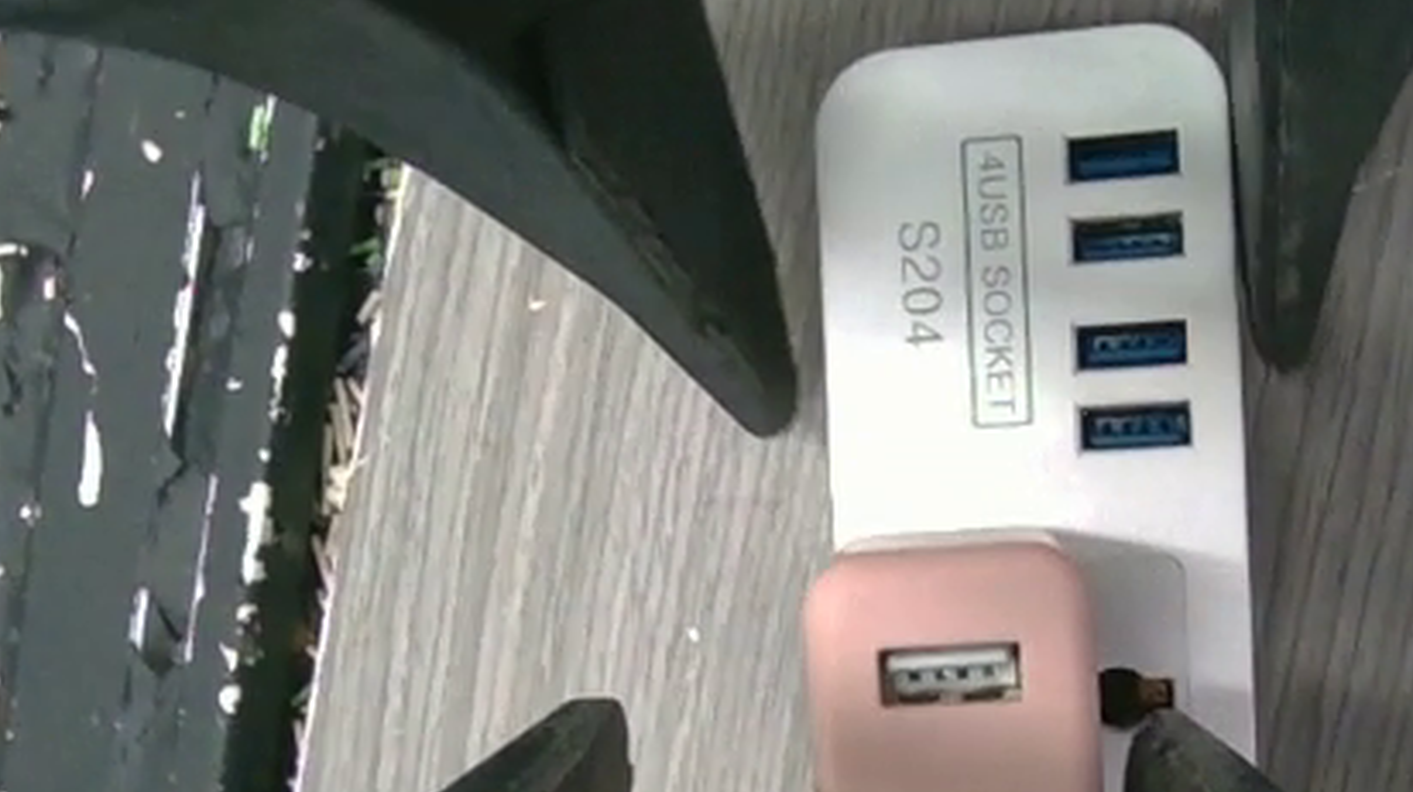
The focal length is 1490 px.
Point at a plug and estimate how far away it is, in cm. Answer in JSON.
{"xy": [948, 618], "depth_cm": 12.8}
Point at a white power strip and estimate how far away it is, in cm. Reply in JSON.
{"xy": [1027, 286], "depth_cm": 17.2}
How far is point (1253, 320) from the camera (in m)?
0.18
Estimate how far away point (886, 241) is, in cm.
17.4
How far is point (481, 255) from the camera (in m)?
0.22
